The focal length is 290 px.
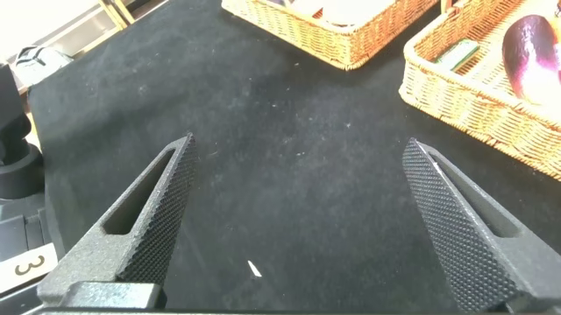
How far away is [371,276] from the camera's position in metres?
0.265

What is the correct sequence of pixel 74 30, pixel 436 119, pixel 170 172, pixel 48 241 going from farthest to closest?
pixel 74 30, pixel 48 241, pixel 436 119, pixel 170 172

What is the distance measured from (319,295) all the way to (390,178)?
5.62 inches

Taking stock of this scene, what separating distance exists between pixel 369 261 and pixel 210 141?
26.6 centimetres

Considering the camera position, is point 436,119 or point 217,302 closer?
point 217,302

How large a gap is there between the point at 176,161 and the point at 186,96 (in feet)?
1.358

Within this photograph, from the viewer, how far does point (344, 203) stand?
0.311 m

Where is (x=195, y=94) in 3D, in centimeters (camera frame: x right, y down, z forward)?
(-14.3, -11.4, 48.6)

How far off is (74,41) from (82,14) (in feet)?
0.744

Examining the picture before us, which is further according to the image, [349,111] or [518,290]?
[349,111]

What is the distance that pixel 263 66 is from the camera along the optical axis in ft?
1.572

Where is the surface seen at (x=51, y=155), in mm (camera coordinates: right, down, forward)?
(-403, -9, 500)

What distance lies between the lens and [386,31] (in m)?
0.408

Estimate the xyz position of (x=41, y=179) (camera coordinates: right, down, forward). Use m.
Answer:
(-0.413, 0.034, 0.491)

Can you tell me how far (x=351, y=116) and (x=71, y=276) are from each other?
1.145 ft

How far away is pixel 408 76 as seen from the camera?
0.341 metres

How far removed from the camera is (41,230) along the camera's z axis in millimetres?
464

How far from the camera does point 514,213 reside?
0.260m

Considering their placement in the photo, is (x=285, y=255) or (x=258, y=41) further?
(x=258, y=41)

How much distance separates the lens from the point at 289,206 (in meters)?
0.327

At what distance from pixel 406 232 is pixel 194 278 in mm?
228

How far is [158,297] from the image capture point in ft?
0.213

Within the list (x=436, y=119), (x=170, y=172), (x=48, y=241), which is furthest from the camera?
(x=48, y=241)
